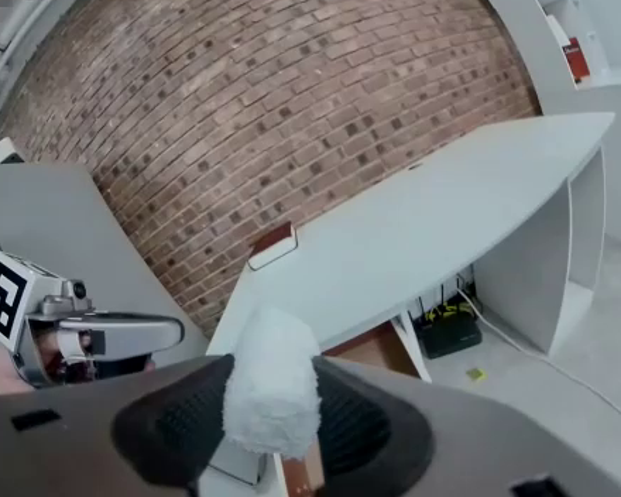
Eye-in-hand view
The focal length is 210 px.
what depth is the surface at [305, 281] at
I'd estimate 16.7 inches.
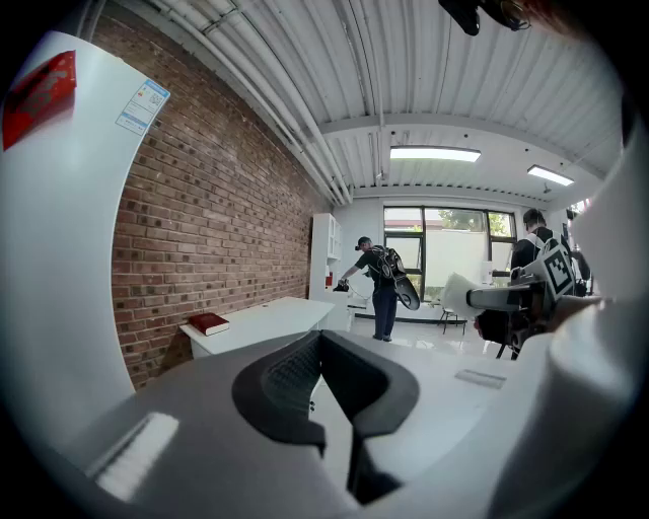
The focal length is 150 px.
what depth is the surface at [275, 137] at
I'd estimate 54.6 inches.
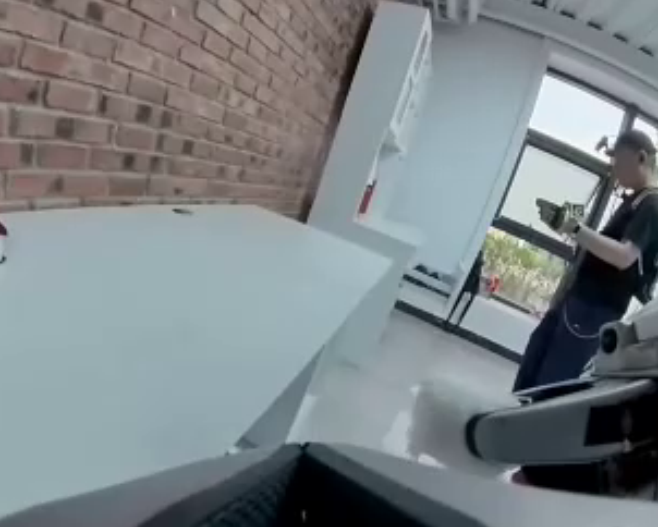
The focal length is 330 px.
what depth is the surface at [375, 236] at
I'd estimate 67.3 inches.
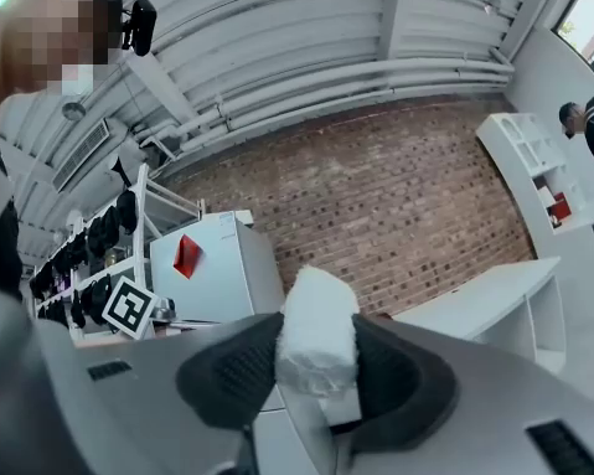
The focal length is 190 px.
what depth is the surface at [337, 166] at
I'd estimate 55.7 inches.
